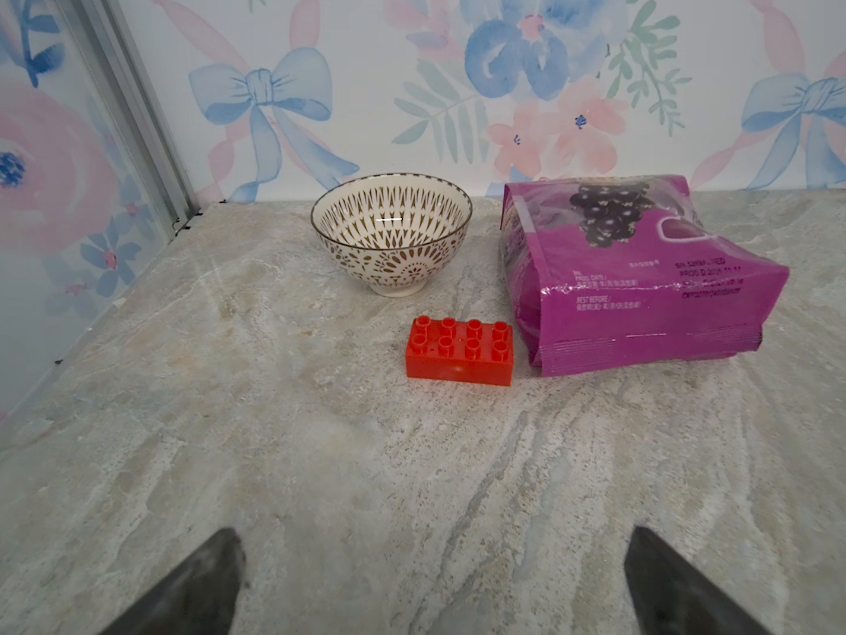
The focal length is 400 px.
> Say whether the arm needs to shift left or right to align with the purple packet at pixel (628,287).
The side of the gripper that the purple packet at pixel (628,287) is on is the right.
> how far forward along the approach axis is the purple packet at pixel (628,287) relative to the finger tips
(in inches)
Depth-wise, along the approach, the purple packet at pixel (628,287) lies in front of the fingers by 5.1 inches.
